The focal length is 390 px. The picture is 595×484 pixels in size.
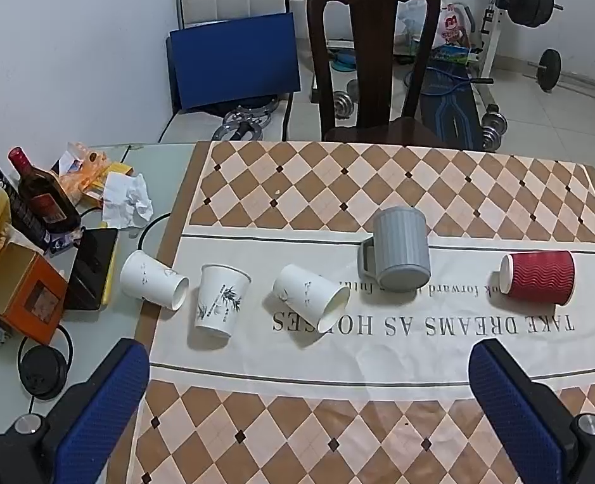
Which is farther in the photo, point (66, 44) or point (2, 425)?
point (66, 44)

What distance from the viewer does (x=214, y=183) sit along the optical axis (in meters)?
0.707

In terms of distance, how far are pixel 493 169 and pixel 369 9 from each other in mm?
631

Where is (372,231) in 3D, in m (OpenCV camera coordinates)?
(0.123, -0.017, 0.630)

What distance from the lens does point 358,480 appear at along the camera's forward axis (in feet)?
1.368

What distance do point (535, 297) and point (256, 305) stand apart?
0.425m

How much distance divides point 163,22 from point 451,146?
1.300 metres

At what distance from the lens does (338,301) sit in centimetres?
54.1

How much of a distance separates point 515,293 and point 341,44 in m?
2.120

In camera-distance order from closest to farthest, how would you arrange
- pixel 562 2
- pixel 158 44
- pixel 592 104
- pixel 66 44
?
1. pixel 66 44
2. pixel 158 44
3. pixel 562 2
4. pixel 592 104

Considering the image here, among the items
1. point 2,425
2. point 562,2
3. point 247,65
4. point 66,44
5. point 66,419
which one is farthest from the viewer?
point 562,2

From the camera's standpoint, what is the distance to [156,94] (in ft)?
3.819

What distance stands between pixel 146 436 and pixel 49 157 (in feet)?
1.914

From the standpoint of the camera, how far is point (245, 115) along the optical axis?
4.184ft

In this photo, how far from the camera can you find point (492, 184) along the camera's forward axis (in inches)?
26.59

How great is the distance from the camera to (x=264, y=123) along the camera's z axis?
1.252 m

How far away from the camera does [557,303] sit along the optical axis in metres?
0.499

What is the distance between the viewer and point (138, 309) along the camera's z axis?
1.861 ft

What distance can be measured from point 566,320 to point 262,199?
0.561 meters

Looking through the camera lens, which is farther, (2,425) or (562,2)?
(562,2)

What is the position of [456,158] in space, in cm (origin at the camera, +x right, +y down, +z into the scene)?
(31.7, -16.4, 71.6)

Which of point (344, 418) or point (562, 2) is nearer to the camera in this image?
point (344, 418)

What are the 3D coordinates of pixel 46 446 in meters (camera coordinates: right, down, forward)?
(-0.057, 0.047, 0.065)
